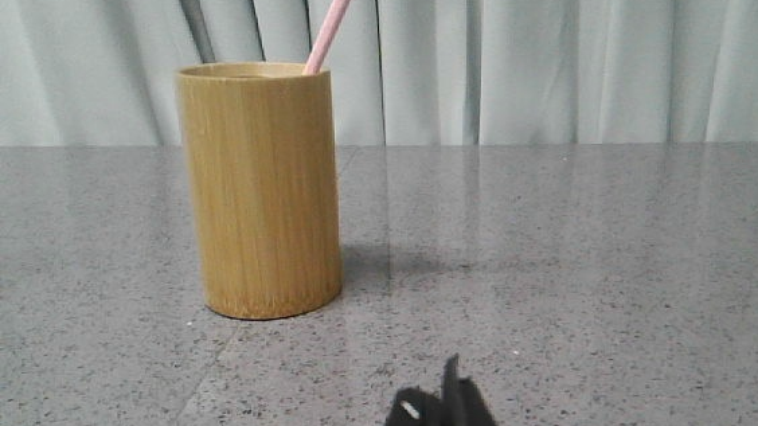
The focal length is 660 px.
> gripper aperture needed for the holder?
75 mm.
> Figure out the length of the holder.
148 mm.
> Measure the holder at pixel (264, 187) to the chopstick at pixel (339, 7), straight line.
97 mm.
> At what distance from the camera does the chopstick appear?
328 mm.
